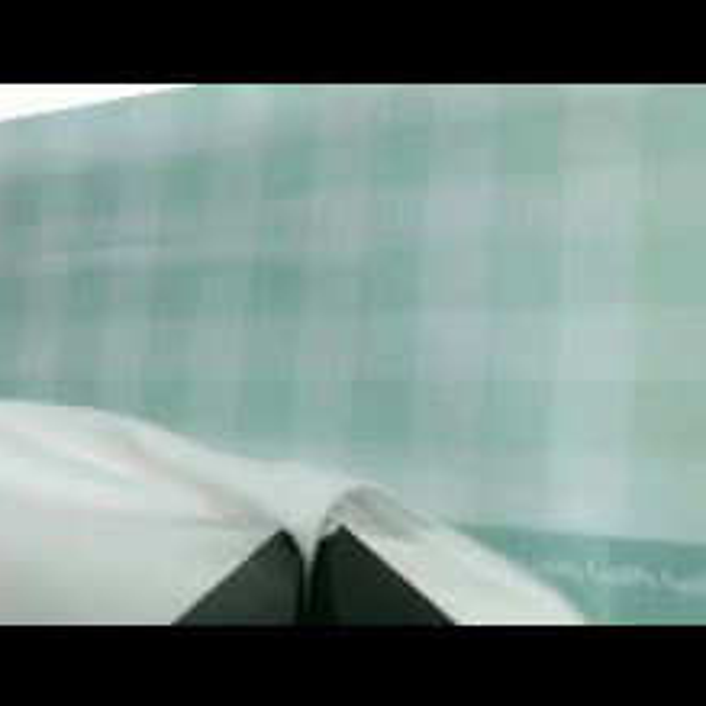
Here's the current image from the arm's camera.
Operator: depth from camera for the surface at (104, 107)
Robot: 57.7 centimeters
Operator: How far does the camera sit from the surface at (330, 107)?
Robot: 49.7 centimeters
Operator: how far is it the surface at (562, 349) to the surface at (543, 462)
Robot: 6.2 centimeters
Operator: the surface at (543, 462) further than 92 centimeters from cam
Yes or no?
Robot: no
